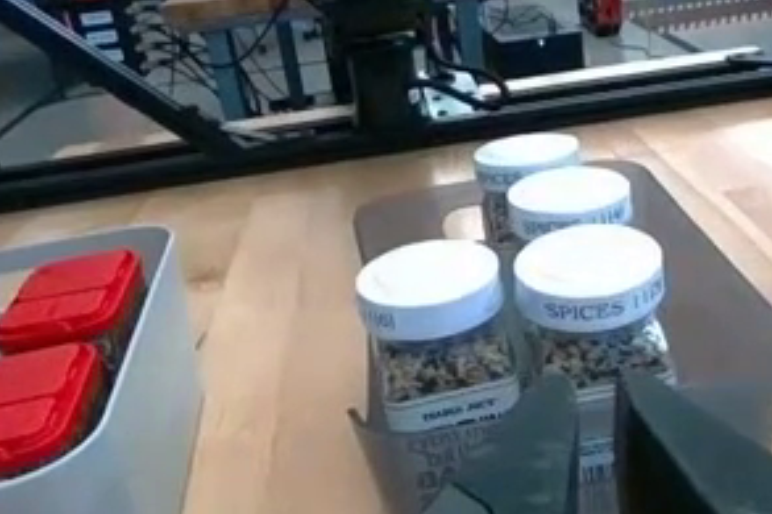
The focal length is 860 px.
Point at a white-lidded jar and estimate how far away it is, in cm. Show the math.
Pixel: (430, 288)
Edges: (421, 244), (453, 426)
Size in the image = sqrt((453 - 421)**2 + (426 - 244)**2) = 185 px
Real size ~ 5.8 cm
Distance = focal length * real size / size in the image = 860 * 5.8 / 185 = 27.0 cm
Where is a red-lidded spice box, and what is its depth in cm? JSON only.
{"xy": [77, 299], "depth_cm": 33.9}
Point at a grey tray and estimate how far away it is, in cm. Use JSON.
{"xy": [723, 325], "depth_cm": 31.0}
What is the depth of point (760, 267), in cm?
48.6
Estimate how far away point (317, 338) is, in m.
0.462
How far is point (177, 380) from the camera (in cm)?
37.0
